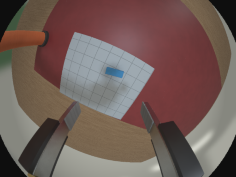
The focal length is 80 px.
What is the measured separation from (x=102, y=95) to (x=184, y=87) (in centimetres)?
44.3

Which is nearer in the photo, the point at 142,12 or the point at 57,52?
the point at 142,12

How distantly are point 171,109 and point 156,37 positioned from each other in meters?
0.40

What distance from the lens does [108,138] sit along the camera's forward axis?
6.475 feet

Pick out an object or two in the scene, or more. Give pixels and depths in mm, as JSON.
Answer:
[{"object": "block", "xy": [114, 72], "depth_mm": 284}]

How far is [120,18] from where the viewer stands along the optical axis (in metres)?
0.21

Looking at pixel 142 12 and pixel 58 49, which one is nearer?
pixel 142 12

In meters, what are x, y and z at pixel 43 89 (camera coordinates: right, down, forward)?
(-1.865, 0.017, 1.360)

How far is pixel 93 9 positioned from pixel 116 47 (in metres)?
0.21

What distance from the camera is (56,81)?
1.049 feet

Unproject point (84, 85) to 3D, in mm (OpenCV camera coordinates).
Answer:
(-148, -15, 327)

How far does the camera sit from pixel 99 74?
0.31 meters

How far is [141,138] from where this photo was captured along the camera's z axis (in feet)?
6.55

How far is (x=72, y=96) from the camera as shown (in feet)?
1.16

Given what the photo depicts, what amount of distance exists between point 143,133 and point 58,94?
7.781 ft

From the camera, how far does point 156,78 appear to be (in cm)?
31.1

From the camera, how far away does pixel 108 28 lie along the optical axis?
234mm

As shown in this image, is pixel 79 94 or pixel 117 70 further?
pixel 79 94
